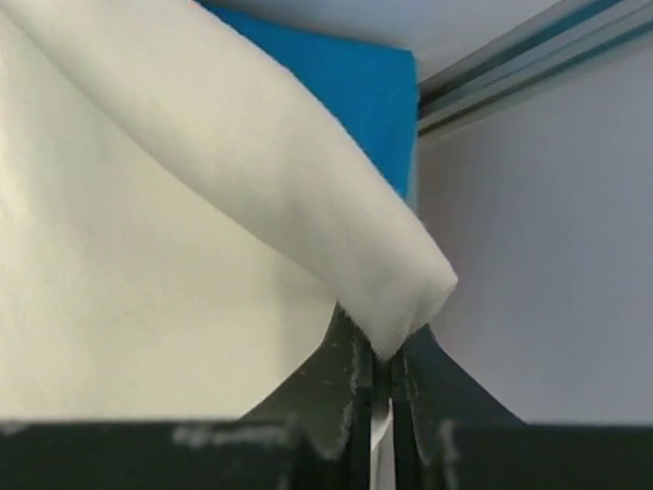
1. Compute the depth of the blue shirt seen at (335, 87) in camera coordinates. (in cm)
Somewhere near 36.4 cm.
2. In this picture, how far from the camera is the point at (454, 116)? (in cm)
43.7 cm from the camera.
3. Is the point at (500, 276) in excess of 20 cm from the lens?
Yes
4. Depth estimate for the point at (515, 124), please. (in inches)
Close to 15.5 in.
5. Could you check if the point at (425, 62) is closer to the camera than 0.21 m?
No
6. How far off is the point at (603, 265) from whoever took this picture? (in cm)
That's 31.7 cm.
